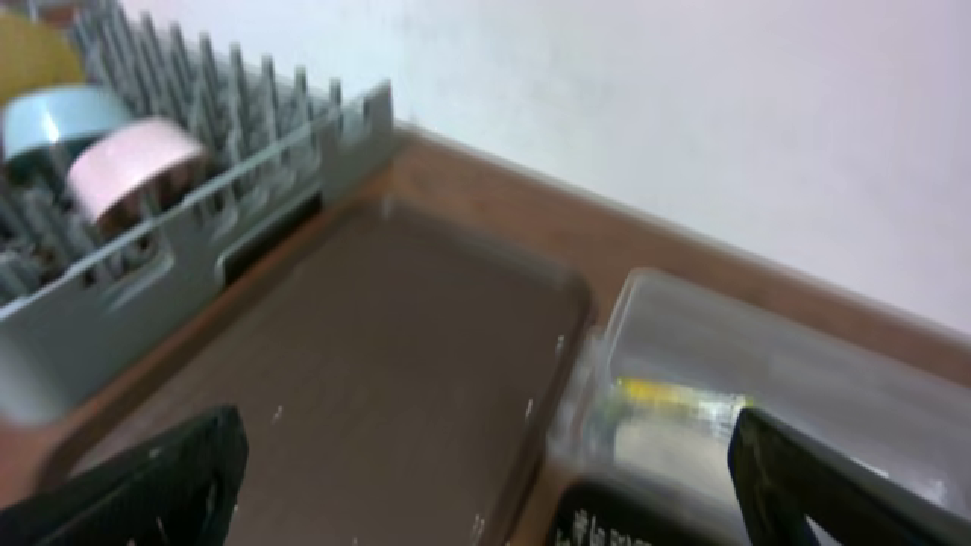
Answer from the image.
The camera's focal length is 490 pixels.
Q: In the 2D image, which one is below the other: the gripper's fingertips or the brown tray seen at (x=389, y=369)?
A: the gripper's fingertips
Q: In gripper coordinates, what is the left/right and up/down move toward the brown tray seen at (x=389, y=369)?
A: 3.2 inches to the left and 7.2 inches down
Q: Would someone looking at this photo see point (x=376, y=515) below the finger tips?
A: yes
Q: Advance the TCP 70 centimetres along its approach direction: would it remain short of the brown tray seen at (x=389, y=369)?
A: no
